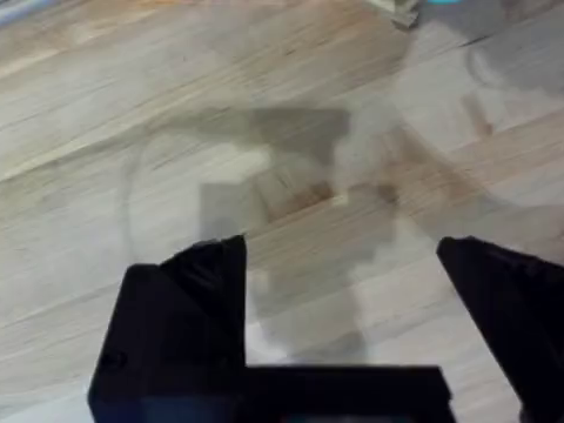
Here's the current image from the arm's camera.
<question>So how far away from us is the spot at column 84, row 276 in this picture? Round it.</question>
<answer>Roughly 0.42 m.</answer>
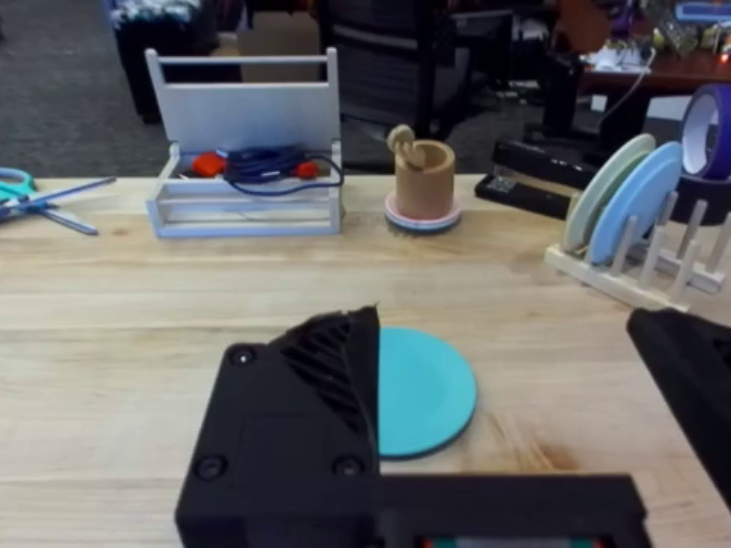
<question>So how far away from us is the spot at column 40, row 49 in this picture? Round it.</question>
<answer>Roughly 4.45 m.</answer>
